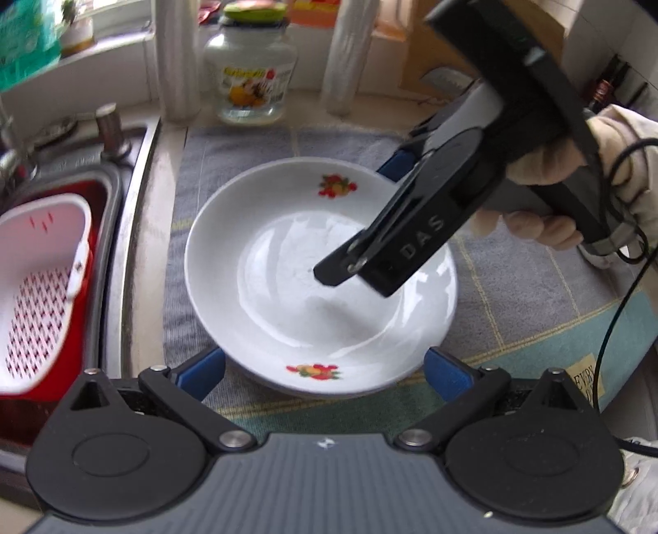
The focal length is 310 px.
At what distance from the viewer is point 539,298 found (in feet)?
0.883

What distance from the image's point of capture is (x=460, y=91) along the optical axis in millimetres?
364

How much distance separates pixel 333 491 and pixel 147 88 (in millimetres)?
494

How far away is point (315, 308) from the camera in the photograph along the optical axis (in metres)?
0.204

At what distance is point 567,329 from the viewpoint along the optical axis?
0.834ft

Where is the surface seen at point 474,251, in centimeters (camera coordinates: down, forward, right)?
(-2.4, 28.3, 14.8)

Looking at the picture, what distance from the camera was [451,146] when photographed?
124 millimetres

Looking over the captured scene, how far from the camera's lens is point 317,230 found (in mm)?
236

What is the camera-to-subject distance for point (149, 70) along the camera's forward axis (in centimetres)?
30.4

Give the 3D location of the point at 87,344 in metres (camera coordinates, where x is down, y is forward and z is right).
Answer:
(0.051, 0.173, -0.177)

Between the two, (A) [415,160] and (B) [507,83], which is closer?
(B) [507,83]

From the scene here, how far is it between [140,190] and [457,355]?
1.029 feet

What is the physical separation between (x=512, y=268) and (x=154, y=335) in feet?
1.096

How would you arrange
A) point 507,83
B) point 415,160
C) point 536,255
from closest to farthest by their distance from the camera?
point 507,83 → point 415,160 → point 536,255

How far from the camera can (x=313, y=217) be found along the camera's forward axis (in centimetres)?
24.1

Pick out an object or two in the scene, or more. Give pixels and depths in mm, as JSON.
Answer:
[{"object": "grey cloth", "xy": [230, 153], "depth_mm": 295}, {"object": "white deep plate", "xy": [287, 263], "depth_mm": 218}]

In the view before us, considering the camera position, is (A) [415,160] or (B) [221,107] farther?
(B) [221,107]
